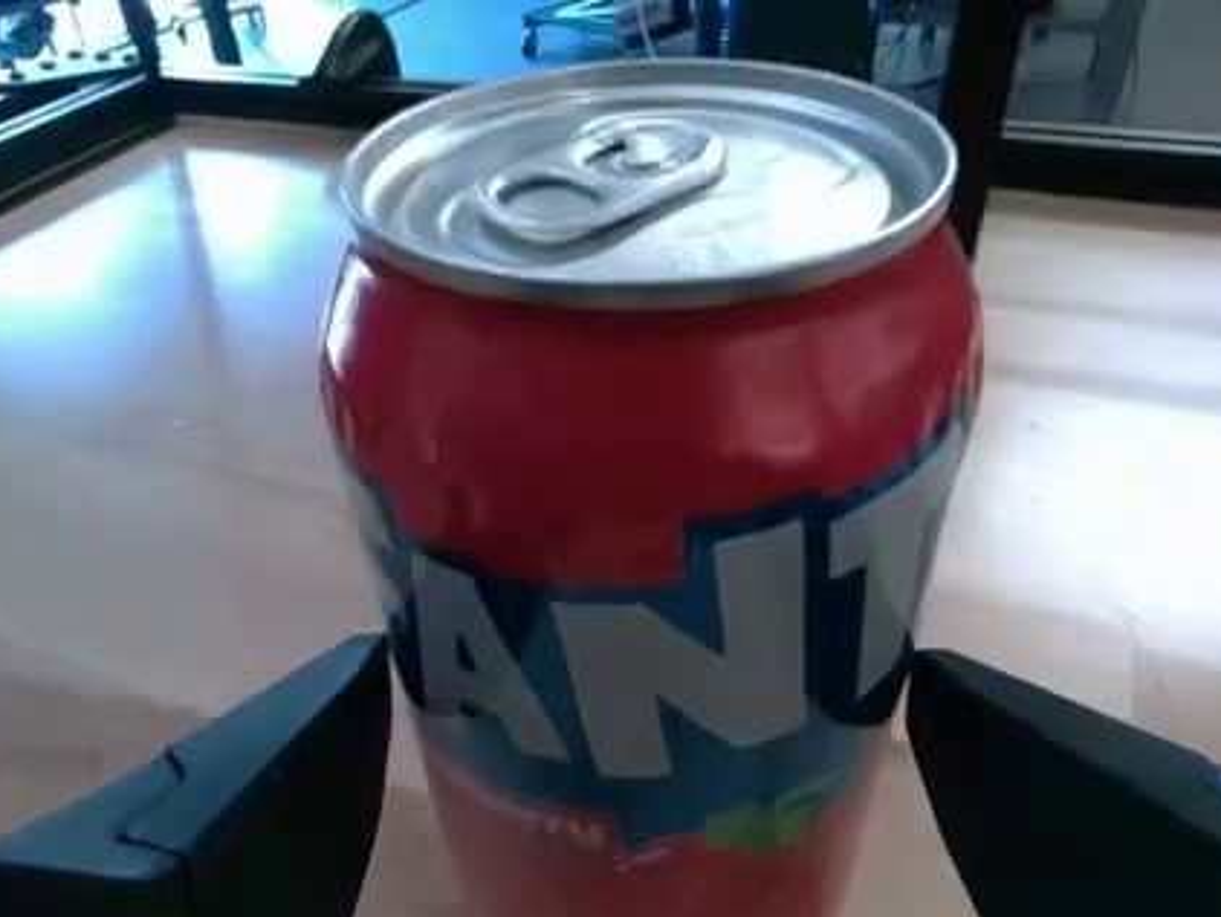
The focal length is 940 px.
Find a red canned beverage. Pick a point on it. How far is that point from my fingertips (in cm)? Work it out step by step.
Where the fingertips would meet: pixel (673, 682), depth ≈ 10.9 cm
Red canned beverage: pixel (655, 337), depth ≈ 7.0 cm
Ahead = object depth - fingertip depth = 7.0 - 10.9 = -3.9 cm
Right of the fingertips ≈ -0.5 cm
Down from the fingertips ≈ -3.2 cm
Distance = √(ahead² + right² + down²) = √((-3.9)² + (-0.5)² + (-3.2)²) = 5.1 cm
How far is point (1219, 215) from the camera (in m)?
0.34
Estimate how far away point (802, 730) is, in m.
0.09
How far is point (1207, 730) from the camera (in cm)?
17.8
